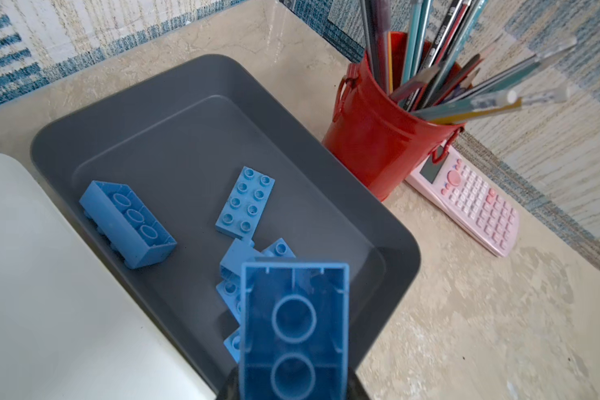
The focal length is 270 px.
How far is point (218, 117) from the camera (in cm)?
28.7
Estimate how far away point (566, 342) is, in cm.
28.5
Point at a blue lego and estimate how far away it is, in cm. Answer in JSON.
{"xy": [139, 237], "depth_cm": 18.5}
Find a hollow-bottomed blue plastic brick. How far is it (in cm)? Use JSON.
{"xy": [293, 293], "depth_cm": 8.2}
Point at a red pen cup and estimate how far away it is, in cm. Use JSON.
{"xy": [380, 141], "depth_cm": 21.4}
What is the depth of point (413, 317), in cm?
25.4
